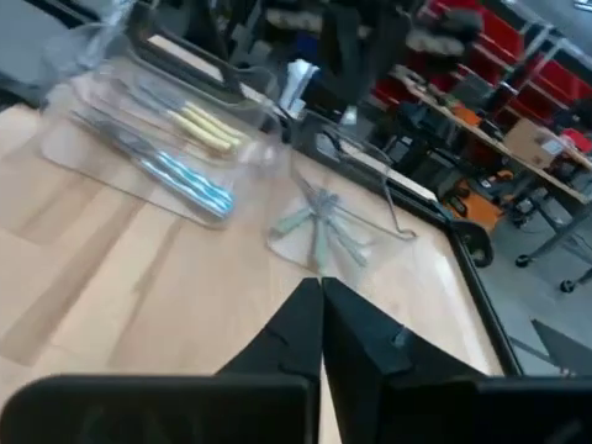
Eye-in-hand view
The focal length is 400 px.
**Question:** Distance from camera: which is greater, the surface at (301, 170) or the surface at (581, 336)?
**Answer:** surface at (581, 336)

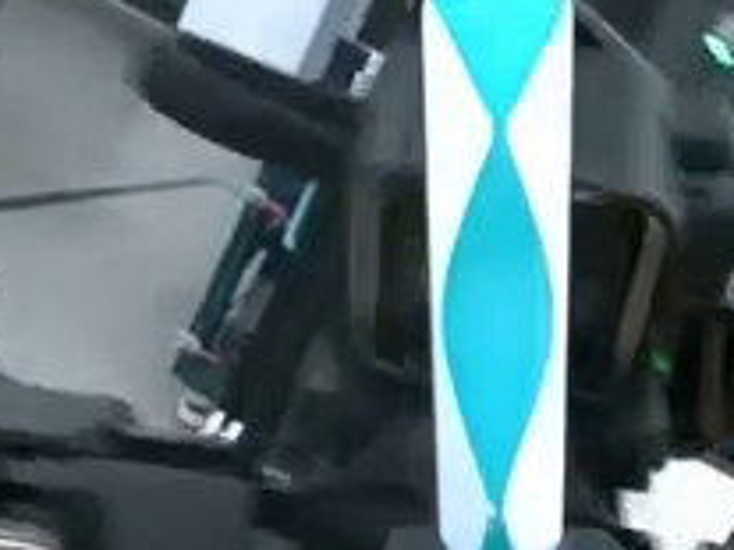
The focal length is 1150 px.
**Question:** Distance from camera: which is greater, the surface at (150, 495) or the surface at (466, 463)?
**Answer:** surface at (150, 495)

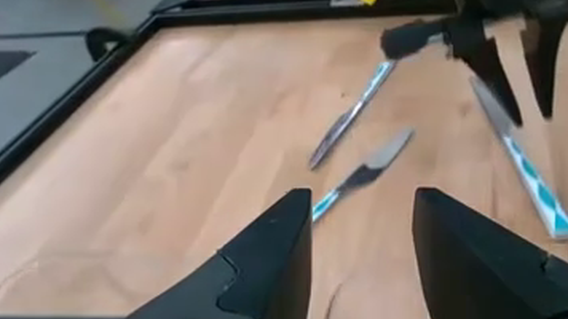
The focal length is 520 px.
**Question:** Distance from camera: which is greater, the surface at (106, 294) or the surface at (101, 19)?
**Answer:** surface at (101, 19)

